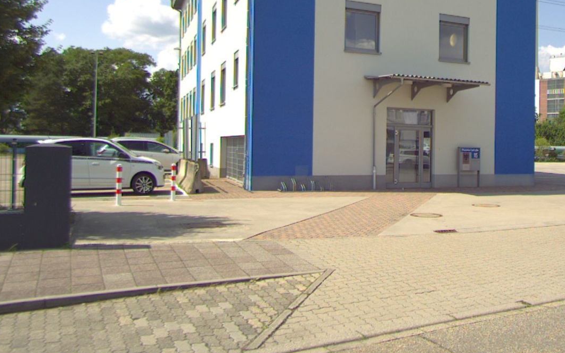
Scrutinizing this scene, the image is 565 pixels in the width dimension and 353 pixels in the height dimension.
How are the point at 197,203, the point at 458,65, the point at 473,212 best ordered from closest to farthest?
the point at 473,212
the point at 197,203
the point at 458,65

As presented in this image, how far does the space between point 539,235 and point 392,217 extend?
287 centimetres

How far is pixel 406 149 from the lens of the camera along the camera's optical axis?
2036 cm

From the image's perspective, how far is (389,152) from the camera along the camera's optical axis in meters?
20.4

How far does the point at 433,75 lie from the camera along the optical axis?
53.1 feet

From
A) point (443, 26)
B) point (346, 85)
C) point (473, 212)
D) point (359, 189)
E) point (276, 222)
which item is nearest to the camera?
point (276, 222)

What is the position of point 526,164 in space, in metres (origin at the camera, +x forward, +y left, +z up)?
(19.74, -9.75, 0.43)

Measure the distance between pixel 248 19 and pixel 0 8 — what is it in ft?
26.8

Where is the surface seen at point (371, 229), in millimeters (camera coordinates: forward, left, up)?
(9093, -1574, -888)

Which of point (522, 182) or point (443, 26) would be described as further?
point (443, 26)

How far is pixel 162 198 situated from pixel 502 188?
10697 mm

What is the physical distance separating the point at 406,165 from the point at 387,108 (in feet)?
7.61

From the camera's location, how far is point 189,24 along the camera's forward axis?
109 ft

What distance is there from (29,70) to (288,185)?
8286 millimetres

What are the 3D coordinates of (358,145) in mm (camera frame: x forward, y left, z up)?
(17751, -2609, 1009)

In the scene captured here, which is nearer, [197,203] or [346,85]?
[197,203]

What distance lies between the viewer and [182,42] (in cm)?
3779

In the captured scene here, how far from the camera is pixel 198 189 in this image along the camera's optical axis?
15.6 metres

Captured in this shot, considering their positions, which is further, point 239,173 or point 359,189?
point 239,173

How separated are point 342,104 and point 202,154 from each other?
7251mm

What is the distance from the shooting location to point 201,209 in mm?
11085

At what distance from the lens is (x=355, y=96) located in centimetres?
1763

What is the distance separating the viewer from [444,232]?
8672mm
